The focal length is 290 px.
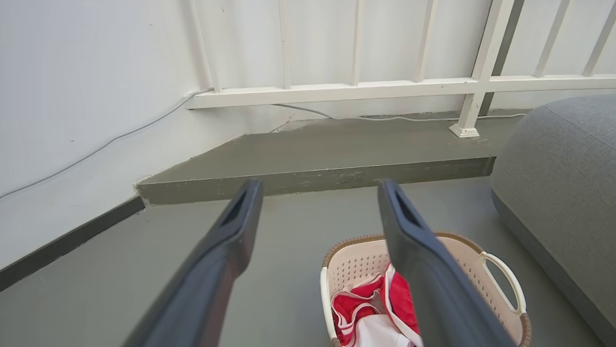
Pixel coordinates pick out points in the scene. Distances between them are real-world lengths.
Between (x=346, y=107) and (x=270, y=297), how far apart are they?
0.72 metres

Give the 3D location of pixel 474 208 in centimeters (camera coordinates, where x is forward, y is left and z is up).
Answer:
(76.4, -44.6, -9.3)

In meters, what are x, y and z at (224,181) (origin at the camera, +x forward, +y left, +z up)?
(0.787, 0.225, -0.020)

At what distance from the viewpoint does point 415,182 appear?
0.86 metres

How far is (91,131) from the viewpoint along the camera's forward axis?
62.3 centimetres

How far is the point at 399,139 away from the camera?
93.9 centimetres

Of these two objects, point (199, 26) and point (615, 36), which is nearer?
point (199, 26)

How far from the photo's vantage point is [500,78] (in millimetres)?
866

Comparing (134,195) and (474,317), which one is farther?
(134,195)

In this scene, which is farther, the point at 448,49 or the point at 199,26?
the point at 448,49

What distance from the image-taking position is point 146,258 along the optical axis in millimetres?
663

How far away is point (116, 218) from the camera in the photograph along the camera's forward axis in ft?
2.44

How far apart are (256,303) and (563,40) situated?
3.787 ft

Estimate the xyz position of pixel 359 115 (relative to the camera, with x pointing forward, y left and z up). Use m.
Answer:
(1.093, -0.196, 0.219)

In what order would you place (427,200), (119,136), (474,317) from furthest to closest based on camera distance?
1. (427,200)
2. (119,136)
3. (474,317)

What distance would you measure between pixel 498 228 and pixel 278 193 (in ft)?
1.89

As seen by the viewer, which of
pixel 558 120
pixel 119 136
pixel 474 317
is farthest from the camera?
pixel 119 136

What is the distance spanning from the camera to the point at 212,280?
71 millimetres

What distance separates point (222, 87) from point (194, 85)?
2.89 inches

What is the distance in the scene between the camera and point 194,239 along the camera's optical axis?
70.5 centimetres

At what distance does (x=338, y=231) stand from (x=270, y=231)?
17.0cm

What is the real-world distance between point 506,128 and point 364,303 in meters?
0.85

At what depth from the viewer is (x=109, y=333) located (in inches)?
20.66
